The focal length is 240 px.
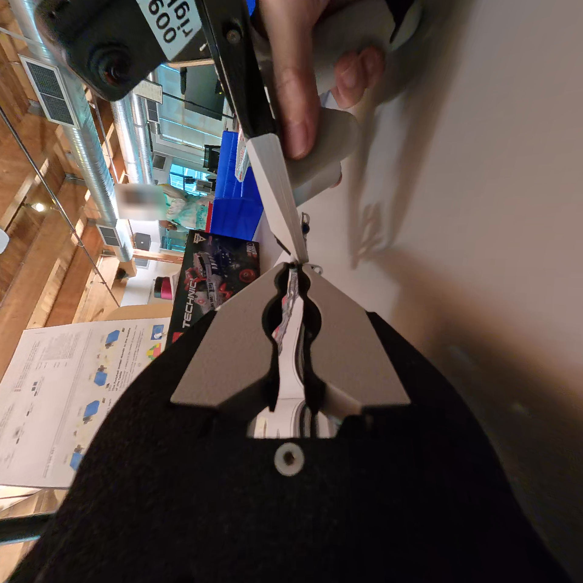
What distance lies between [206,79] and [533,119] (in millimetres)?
5614

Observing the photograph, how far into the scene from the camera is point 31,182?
3206mm

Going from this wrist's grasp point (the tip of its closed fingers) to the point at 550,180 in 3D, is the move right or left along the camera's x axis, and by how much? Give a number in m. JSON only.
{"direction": "right", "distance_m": 0.083}

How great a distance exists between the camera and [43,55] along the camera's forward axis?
2.577 m

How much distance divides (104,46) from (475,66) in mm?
186

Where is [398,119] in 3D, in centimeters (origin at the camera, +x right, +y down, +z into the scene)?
(6.6, -10.5, 15.0)

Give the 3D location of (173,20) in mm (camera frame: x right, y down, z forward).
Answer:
(-69, -159, 143)

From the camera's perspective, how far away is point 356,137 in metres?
0.125

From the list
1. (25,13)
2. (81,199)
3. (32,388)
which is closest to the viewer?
(32,388)

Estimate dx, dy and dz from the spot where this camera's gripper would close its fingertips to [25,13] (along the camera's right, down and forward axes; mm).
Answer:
(-2509, -2603, 2150)

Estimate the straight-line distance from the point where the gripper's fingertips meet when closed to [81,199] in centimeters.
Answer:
602.4

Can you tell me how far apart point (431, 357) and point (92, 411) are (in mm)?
569

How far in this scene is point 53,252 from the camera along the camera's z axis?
3.976 metres

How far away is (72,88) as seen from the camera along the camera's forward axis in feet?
9.559

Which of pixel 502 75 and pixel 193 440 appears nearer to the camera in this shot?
pixel 193 440

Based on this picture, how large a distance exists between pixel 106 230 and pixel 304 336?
6161 mm

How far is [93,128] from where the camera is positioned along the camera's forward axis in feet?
11.550

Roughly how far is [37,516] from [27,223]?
4880 mm

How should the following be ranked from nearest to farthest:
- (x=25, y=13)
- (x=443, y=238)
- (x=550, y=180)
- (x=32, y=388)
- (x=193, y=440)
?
(x=193, y=440) → (x=550, y=180) → (x=443, y=238) → (x=32, y=388) → (x=25, y=13)

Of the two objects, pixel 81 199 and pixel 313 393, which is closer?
pixel 313 393

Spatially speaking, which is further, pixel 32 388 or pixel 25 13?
pixel 25 13

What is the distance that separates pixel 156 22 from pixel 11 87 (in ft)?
16.846

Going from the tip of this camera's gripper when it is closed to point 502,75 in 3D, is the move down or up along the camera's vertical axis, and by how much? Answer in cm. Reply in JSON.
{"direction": "up", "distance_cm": 7.0}

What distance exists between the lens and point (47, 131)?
345.7 centimetres

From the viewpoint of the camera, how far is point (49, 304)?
456.8 centimetres

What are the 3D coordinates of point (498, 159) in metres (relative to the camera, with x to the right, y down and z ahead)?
(0.079, -0.050, 0.094)

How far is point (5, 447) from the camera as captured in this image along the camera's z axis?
0.448m
